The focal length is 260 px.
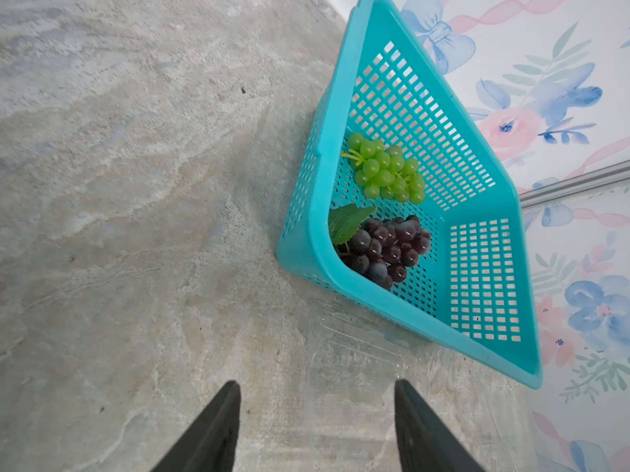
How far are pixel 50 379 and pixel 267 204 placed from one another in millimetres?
168

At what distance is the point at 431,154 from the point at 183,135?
0.967ft

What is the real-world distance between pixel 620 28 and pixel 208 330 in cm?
64.4

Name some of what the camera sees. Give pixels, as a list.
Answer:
- clear shallow plastic clamshell container [355, 351]

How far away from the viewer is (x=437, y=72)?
0.280m

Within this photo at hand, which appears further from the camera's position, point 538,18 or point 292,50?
point 538,18

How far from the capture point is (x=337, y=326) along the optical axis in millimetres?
258

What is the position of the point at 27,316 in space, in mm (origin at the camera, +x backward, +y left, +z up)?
(-136, 146, -38)

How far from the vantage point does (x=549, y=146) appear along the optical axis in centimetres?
56.0

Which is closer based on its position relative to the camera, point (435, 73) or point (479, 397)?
point (435, 73)

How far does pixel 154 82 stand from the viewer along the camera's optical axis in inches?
7.88

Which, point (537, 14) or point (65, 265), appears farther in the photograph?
point (537, 14)

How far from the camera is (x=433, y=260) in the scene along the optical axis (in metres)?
0.395

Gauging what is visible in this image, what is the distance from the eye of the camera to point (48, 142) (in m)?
0.156

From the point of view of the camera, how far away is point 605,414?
1.554 ft

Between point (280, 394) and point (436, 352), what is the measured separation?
24.2 cm

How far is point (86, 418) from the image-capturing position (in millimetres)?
140

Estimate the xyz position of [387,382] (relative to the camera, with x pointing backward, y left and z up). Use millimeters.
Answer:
(-283, -79, -150)
